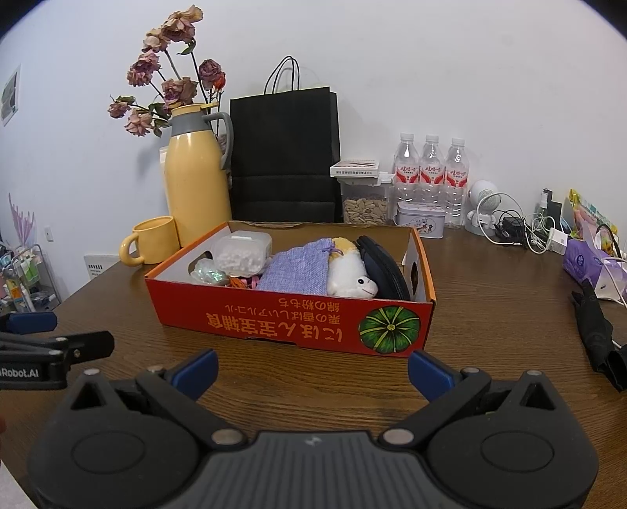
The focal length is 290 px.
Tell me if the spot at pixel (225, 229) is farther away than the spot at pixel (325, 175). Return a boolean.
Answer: false
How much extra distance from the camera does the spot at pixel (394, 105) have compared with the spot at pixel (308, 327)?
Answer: Estimated 30.5 cm.
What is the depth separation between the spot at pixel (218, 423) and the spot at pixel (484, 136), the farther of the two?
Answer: 50.6 cm farther.
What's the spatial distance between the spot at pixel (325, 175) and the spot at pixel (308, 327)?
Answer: I get 42.3 cm.
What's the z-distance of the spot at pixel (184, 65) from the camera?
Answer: Looks like 62.4 cm.
